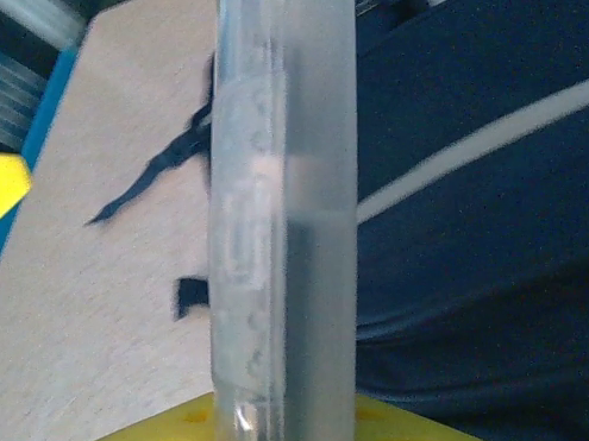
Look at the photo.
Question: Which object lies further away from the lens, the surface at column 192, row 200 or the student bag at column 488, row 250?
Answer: The surface at column 192, row 200.

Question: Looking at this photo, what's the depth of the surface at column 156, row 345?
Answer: 0.41 m.

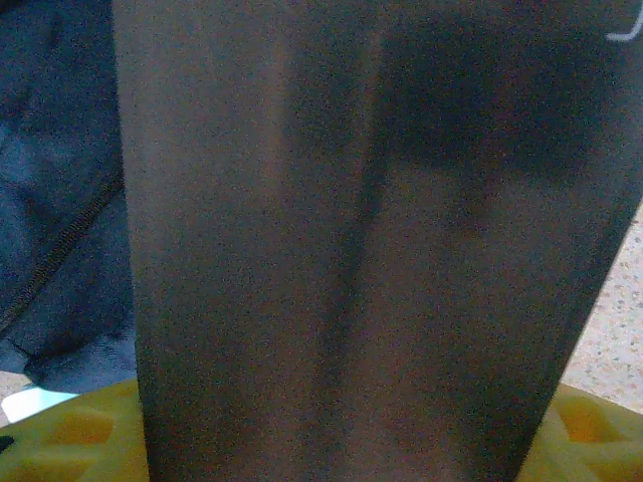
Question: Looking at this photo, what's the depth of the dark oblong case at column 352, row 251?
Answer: 0.05 m.

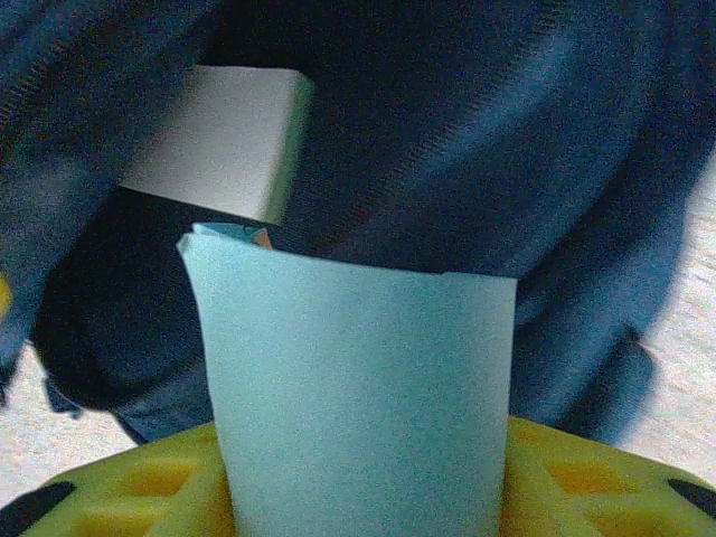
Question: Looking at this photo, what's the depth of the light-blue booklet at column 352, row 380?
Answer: 0.06 m.

